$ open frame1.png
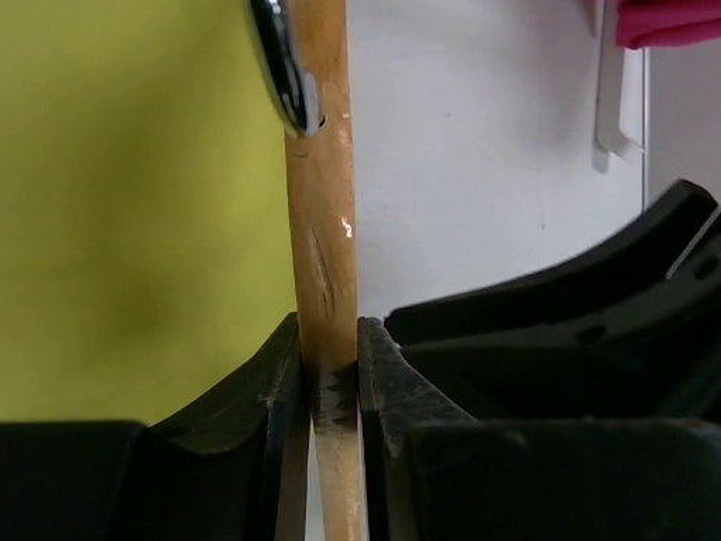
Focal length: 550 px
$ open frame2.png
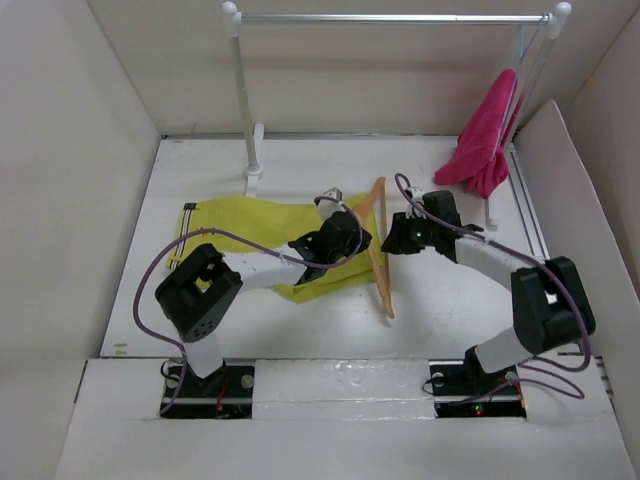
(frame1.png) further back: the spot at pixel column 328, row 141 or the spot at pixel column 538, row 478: spot at pixel column 328, row 141
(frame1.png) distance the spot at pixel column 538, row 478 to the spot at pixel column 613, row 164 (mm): 495
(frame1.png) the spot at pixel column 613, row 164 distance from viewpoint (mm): 470
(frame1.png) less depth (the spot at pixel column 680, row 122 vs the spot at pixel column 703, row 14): spot at pixel column 703, row 14
